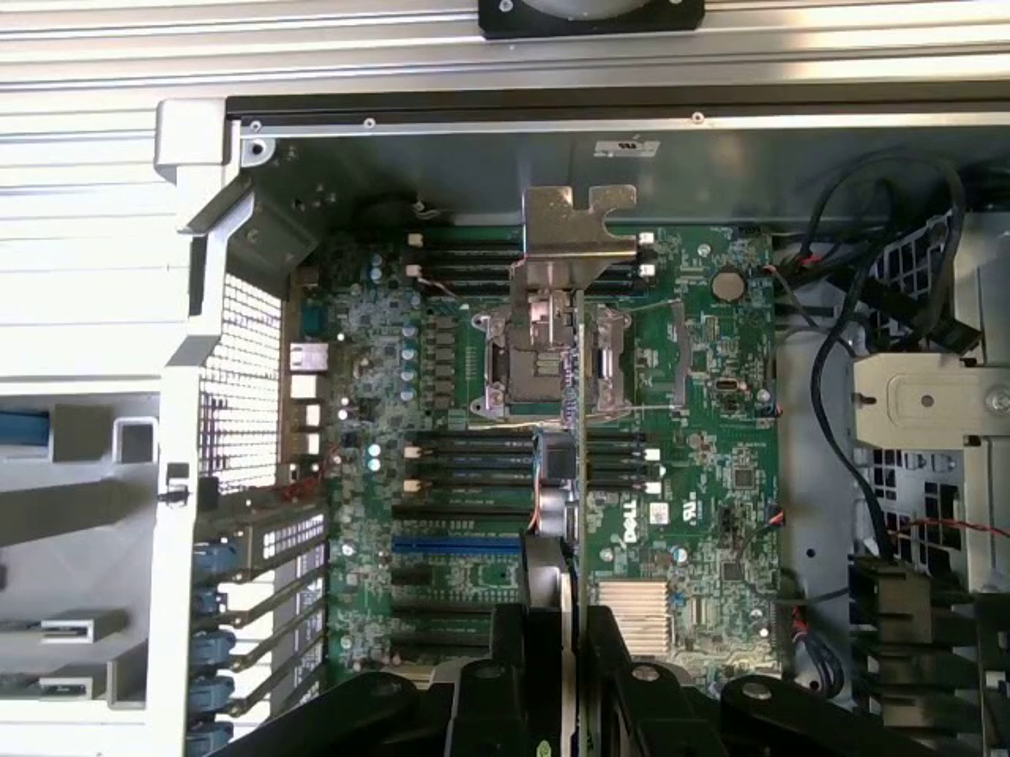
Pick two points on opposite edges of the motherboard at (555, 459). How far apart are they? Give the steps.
Physical size ≈ 29.5 cm
Edges: (303, 459), (775, 459)
Size in pixels = 775 - 303 = 472 px
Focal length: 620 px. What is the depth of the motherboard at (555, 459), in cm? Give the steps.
Distance from the camera = focal length × physical size / size in pixels = 620 × 29.5 / 472 = 38.8 cm
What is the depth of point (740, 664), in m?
0.373
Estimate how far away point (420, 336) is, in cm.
40.7
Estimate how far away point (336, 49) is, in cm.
45.7
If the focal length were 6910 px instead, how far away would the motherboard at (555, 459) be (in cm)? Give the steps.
Distance from the camera = focal length × physical size / size in pixels = 6910 × 29.5 / 472 = 431.9 cm
